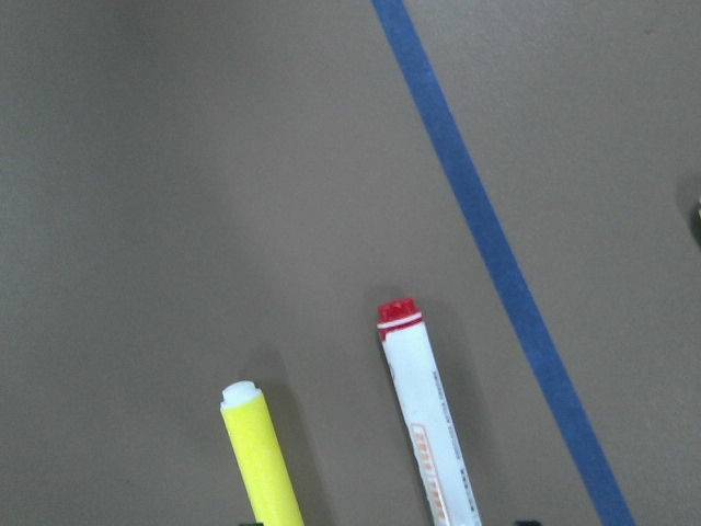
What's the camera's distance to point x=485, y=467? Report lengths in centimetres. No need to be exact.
~17 centimetres
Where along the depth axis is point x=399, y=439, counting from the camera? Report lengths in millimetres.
~180 millimetres
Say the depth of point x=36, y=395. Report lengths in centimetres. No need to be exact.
~20 centimetres
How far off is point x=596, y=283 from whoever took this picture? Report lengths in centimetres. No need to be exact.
~17 centimetres
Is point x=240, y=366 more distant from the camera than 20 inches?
No
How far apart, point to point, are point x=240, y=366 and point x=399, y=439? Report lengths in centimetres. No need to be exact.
~6 centimetres
